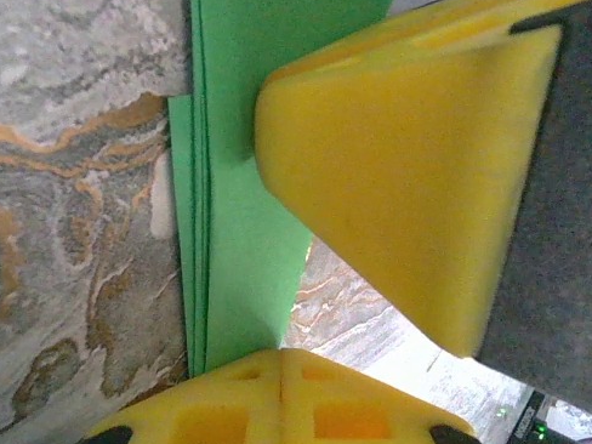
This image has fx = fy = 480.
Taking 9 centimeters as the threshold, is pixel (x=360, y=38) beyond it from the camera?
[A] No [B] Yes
A
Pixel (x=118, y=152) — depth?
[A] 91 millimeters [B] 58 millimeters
B
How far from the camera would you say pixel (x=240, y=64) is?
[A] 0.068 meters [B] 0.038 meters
A
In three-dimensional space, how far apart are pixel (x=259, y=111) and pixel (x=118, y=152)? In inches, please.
0.8 inches.
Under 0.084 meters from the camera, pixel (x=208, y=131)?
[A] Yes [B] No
A
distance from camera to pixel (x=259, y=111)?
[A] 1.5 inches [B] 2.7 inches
B
